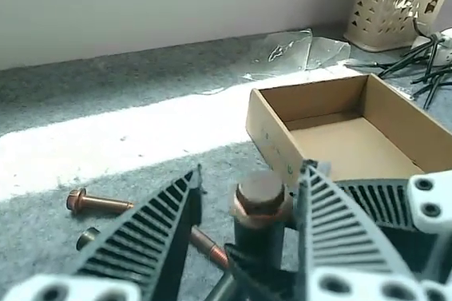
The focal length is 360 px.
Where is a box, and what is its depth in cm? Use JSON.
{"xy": [353, 123], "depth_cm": 41.0}
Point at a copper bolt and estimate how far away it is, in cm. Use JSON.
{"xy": [77, 201], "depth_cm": 27.4}
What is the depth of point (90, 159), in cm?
33.0
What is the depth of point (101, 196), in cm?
29.6
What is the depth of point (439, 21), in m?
0.75
